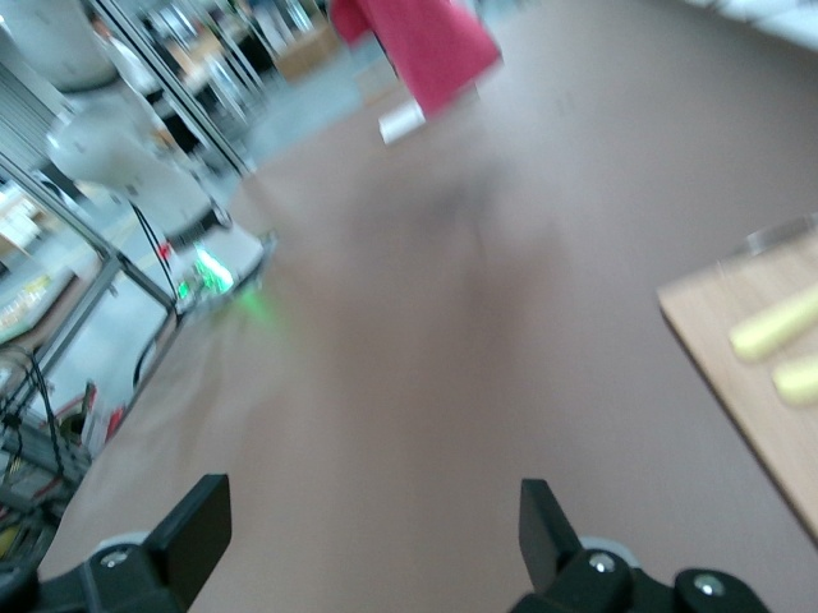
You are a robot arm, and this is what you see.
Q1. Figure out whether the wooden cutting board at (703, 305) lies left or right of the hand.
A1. right

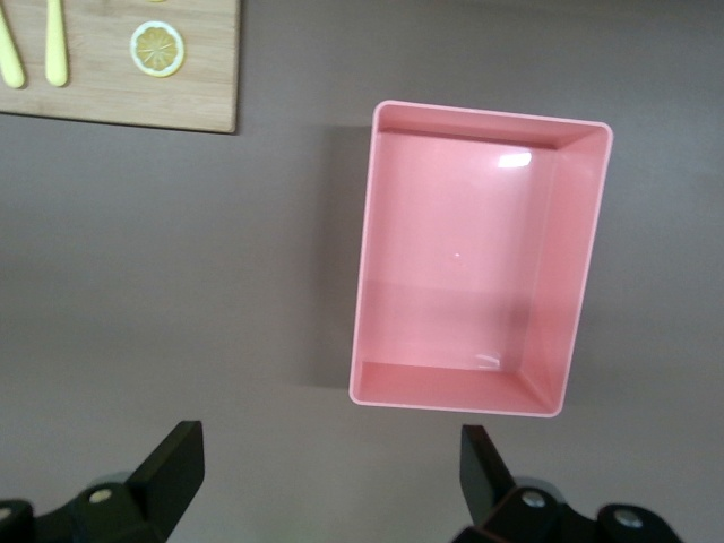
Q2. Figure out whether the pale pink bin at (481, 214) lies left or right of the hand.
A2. right

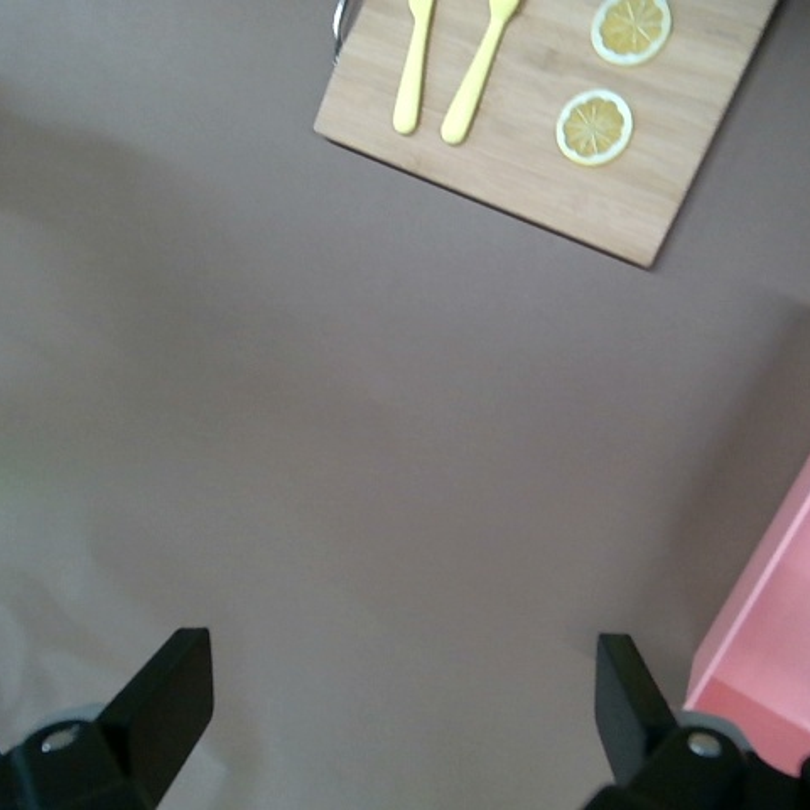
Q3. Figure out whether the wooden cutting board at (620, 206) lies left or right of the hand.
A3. right

